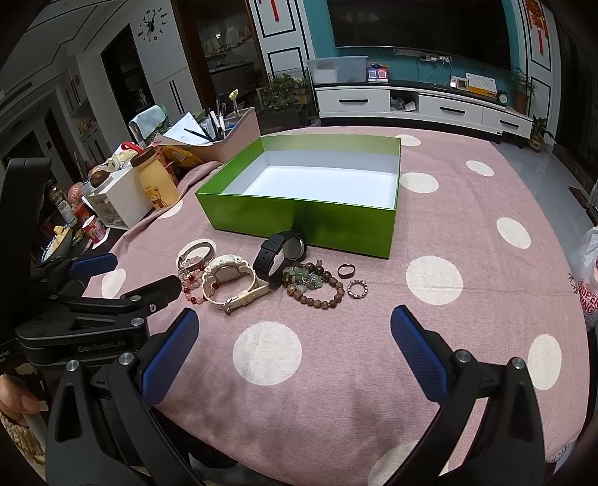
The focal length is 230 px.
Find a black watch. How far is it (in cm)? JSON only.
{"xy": [289, 242], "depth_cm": 26.8}
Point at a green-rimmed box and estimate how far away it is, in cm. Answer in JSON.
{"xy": [331, 188], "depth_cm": 37.9}
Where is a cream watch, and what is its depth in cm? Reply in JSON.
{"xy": [227, 267], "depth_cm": 25.8}
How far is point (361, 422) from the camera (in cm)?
14.5
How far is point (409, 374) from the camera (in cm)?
16.6
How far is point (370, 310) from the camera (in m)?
0.221
